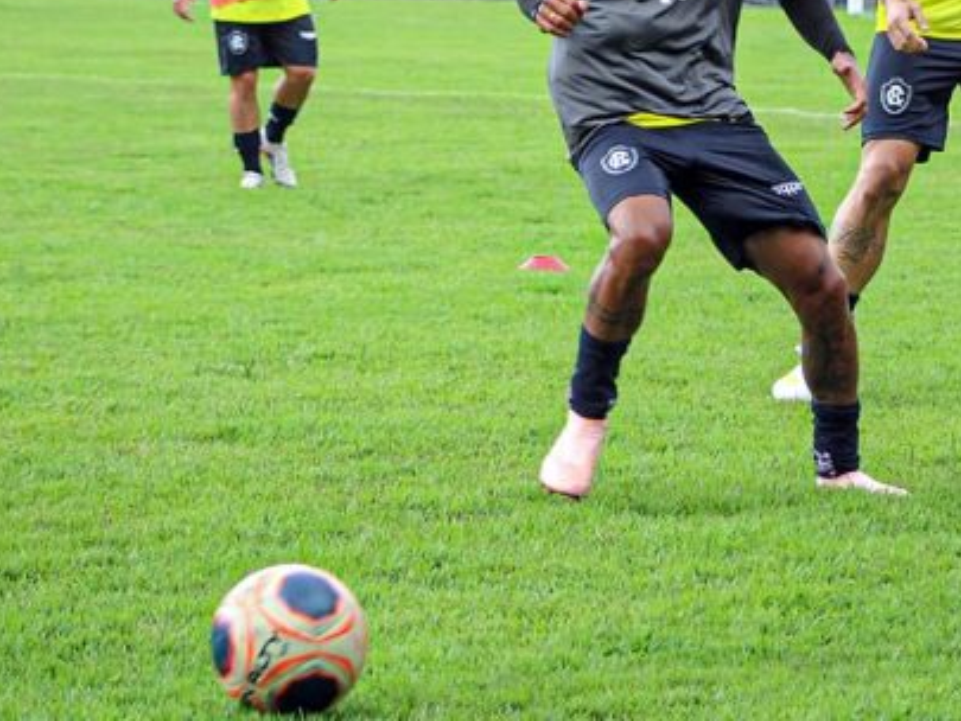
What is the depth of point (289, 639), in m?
7.725
